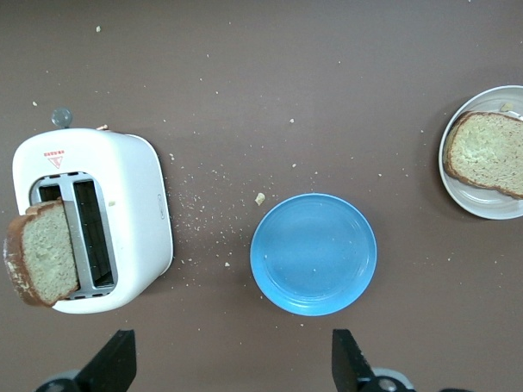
Q: Left or right: which direction should I push the toaster to widen its gap from the photo's centre line?
A: left
Q: Suppose a robot drags the toaster a little to the left. Relative to the image, is that away from the centre or toward the centre?
A: away from the centre
